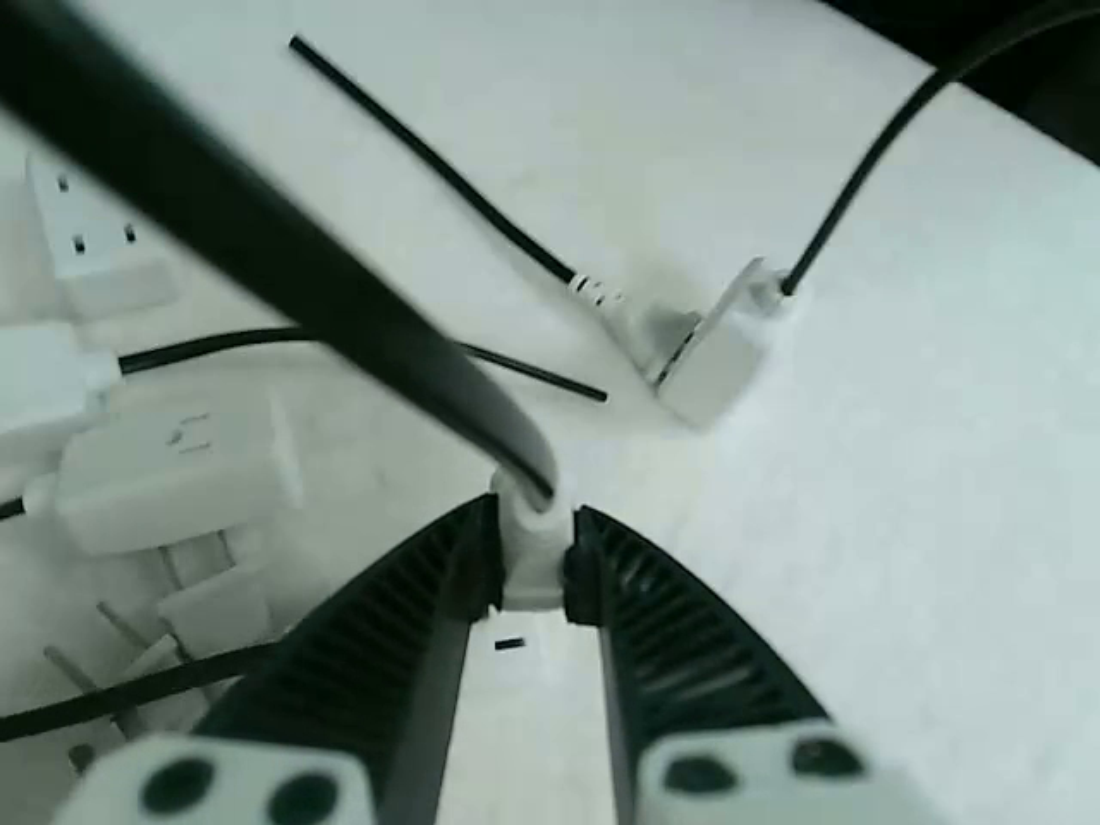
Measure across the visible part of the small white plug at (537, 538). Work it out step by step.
Physical size ~ 1.2 cm
Edges: (501, 542), (572, 536)
Size in pixels = sqrt((572 - 501)**2 + (542 - 536)**2) = 71 px
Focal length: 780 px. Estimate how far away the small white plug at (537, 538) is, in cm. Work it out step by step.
Depth = focal length * physical size / size in pixels = 780 * 1.2 / 71 = 13.2 cm
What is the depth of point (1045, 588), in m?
0.234
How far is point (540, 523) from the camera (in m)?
0.121
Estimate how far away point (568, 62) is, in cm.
29.0
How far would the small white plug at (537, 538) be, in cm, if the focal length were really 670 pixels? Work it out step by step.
Depth = focal length * physical size / size in pixels = 670 * 1.2 / 71 = 11.3 cm
